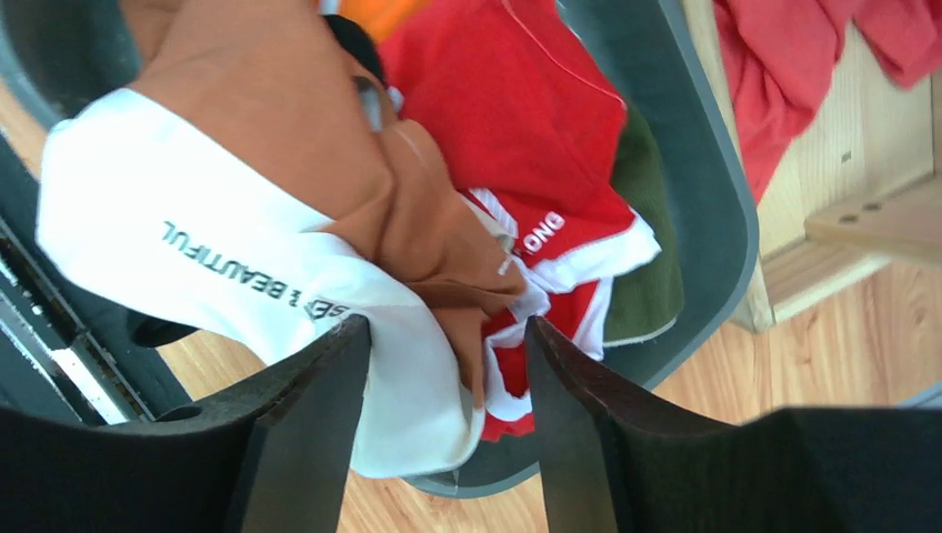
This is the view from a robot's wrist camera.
In standard image coordinates, is the x value of the dark green cloth near 645,305 greater than half the image width?
[A] no
[B] yes
Answer: B
Hooking the dark green cloth near 645,305 and towing it leftward across the picture would take it which way, away from the centre or toward the centre?
[A] away from the centre
[B] toward the centre
Answer: B
